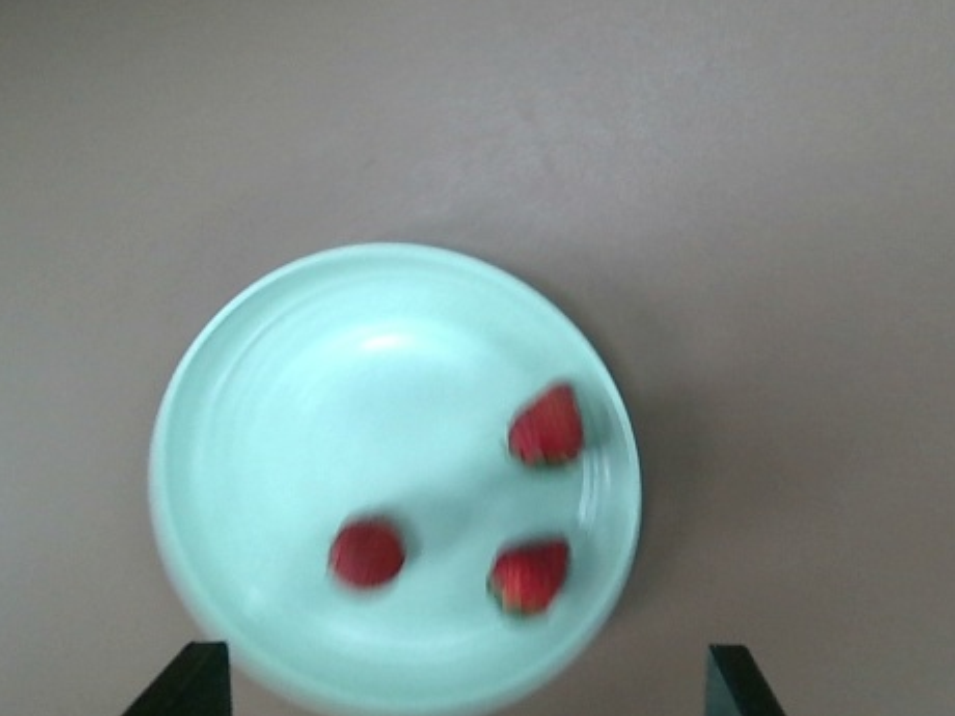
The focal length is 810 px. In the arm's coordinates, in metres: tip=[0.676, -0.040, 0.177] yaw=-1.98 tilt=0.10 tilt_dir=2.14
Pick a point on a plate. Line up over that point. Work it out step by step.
Plate: at (306, 411)
Going straight down, the gripper lands at: (518, 445)
Error right in the picture ≈ -0.091 m
Error up in the picture ≈ 0.009 m
Picture right, in the arm's axes = (cos(yaw), sin(yaw)) = (cos(-1.98), sin(-1.98)) = (-0.398, -0.917)
Picture up, in the arm's axes = (-sin(yaw), cos(yaw)) = (0.917, -0.398)
Move = error right × picture right + error up × picture up = -0.091 × (-0.398, -0.917) + 0.009 × (0.917, -0.398) = (0.044, 0.080) m
Goal = tip + move = (0.676, -0.040) + (0.044, 0.080) = (0.720, 0.040) m
Distance to move = √(0.044² + 0.080²) = 0.091 m
Lined up already (within 0.02 m)? 0.091 ≥ 0.02, so no
